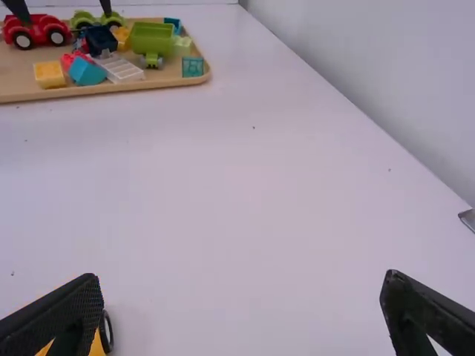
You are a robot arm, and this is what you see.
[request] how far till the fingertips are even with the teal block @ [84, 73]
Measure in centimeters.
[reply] 35.1 centimeters.
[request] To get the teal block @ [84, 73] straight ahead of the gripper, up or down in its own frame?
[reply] Up.
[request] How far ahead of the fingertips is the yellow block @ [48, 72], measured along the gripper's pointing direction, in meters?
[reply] 0.337 meters.
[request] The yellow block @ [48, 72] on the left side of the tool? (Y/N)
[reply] Y.
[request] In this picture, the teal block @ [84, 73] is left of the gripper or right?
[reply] Left.
